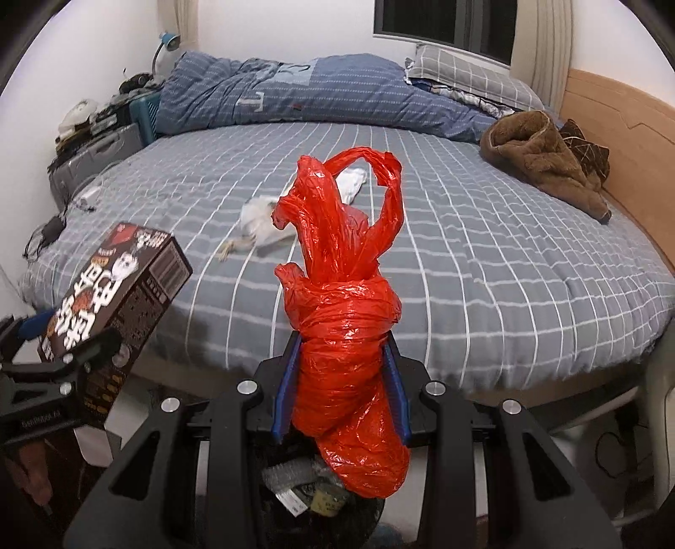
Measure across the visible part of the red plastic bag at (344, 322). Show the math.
Real span ≈ 4.5 cm
Opposite edges: (291, 324), (396, 321)
Span in the image = √((396 - 291)² + (324 - 321)²) = 105 px
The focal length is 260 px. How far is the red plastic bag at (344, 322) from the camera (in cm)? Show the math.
Distance = focal length · real span / span in the image = 260 · 4.5 / 105 = 11.1 cm
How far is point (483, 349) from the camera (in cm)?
23.2
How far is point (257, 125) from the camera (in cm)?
89.5
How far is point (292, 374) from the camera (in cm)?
8.7
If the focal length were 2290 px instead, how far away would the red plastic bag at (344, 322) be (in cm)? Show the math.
Distance = focal length · real span / span in the image = 2290 · 4.5 / 105 = 98.1 cm
